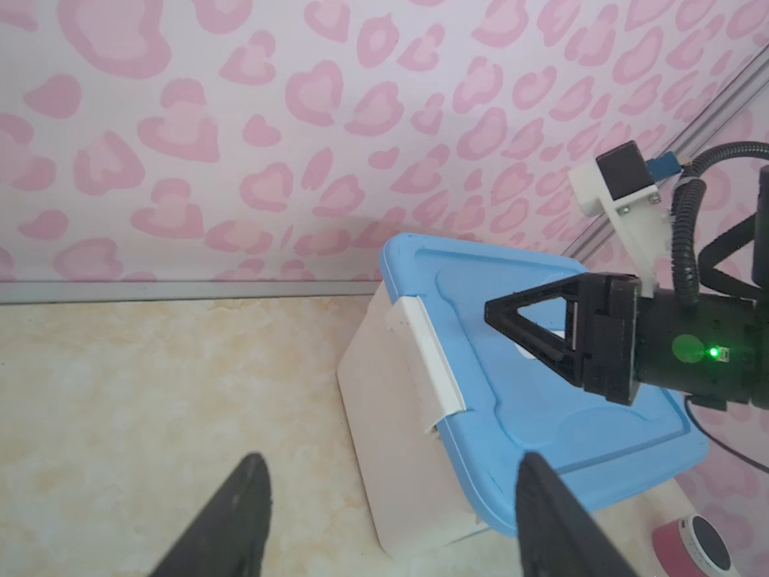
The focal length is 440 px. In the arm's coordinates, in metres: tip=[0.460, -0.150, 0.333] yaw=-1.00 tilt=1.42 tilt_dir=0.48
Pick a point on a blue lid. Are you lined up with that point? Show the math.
Blue lid: at (615, 449)
Spot straight below the gripper: below the image
Gap right in the image ≈ 0.300 m
Gap up in the image ≈ 0.146 m
Image right, in the arm's axes = (cos(yaw), sin(yaw)) = (cos(-1.00), sin(-1.00)) = (0.540, -0.841)
Image up, in the arm's axes = (-sin(yaw), cos(yaw)) = (0.841, 0.540)
Move = gap right * image right + gap up * image up = 0.300 * (0.540, -0.841) + 0.146 * (0.841, 0.540) = (0.285, -0.173) m
New position = tip + move = (0.460, -0.150) + (0.285, -0.173) = (0.745, -0.323) m
Length of the move = sqrt(0.285^2 + (-0.173)^2) = 0.333 m
Lined up (within 0.02 m)? 0.333 >= 0.02, so no
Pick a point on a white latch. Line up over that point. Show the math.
White latch: at (408, 319)
Spot straight below the gripper: below the image
Gap right in the image ≈ 0.103 m
Gap up in the image ≈ 0.201 m
Image right, in the arm's axes = (cos(yaw), sin(yaw)) = (cos(-1.00), sin(-1.00)) = (0.540, -0.841)
Image up, in the arm's axes = (-sin(yaw), cos(yaw)) = (0.841, 0.540)
Move = gap right * image right + gap up * image up = 0.103 * (0.540, -0.841) + 0.201 * (0.841, 0.540) = (0.225, 0.022) m
New position = tip + move = (0.460, -0.150) + (0.225, 0.022) = (0.685, -0.128) m
Length of the move = sqrt(0.225^2 + 0.022^2) = 0.226 m
Already lined up (within 0.02 m)? 0.226 >= 0.02, so no
